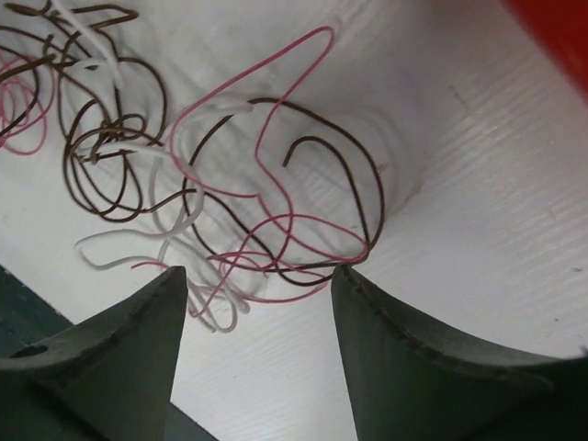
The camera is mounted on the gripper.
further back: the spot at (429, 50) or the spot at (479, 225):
the spot at (479, 225)
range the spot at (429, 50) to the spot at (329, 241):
8.6 cm
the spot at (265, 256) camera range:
19.6 cm
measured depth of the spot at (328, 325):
20.9 cm
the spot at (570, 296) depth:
16.9 cm
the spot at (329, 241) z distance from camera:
18.3 cm
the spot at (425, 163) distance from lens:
15.5 cm
